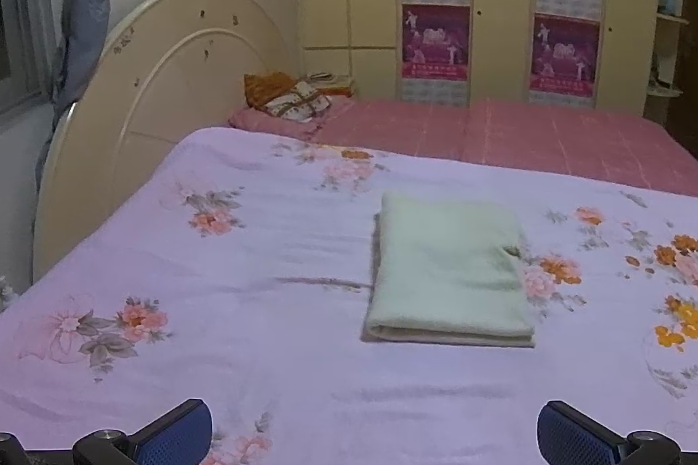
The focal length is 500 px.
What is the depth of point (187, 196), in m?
0.762
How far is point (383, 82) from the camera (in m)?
2.855
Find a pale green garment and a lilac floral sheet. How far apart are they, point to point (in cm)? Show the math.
Pale green garment: pixel (448, 276), depth ≈ 59.6 cm
Lilac floral sheet: pixel (222, 288), depth ≈ 61.1 cm
Gap in the image plane ≈ 28.2 cm
Depth gap = 61.1 - 59.6 = 1.5 cm
Distance = √(gap in the image plane² + depth gap²) = √(28.2² + 1.5²) = 28.2 cm
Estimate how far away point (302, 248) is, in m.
0.691
